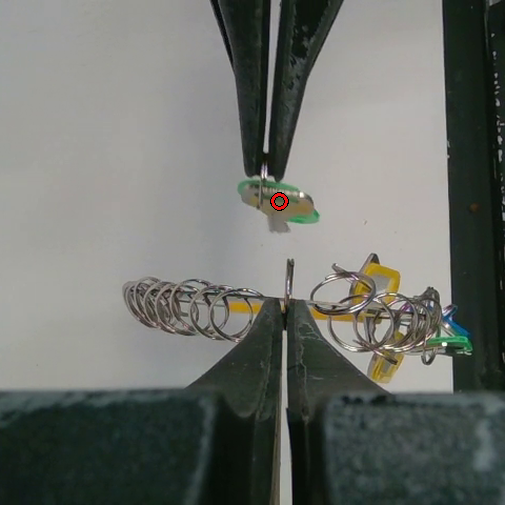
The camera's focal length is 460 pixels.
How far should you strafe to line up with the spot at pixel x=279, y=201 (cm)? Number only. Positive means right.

-0.2

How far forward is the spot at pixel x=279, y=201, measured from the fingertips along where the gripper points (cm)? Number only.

2.7

